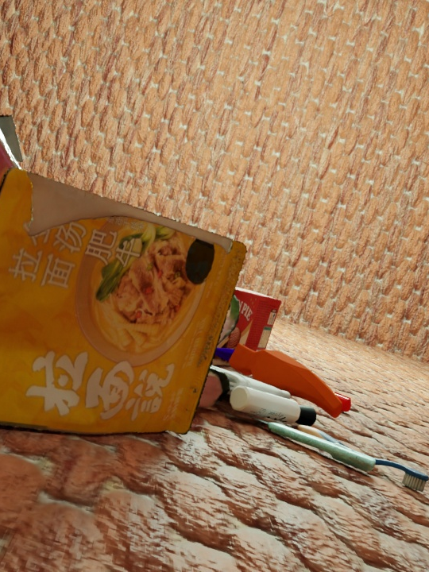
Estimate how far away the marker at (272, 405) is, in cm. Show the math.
Edges: (229, 395), (316, 419)
Actual size parallel to the image plane: about 9.1 cm
Size in pixels = sqrt((316 - 229)^2 + (419 - 395)^2) = 90 px
Focal length: about 730 px
Depth = focal length * actual size / size in pixels = 730 * 9.1 / 90 = 73.8 cm
